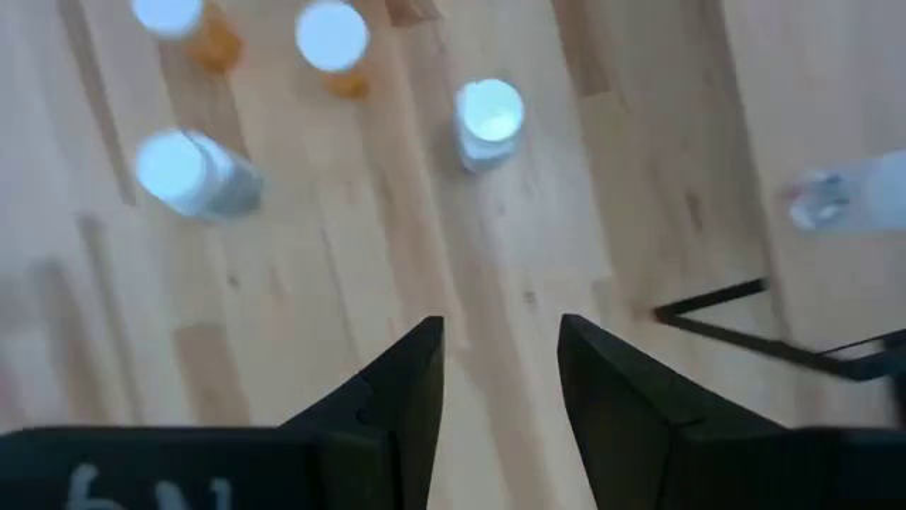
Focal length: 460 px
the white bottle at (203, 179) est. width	4.9 centimeters
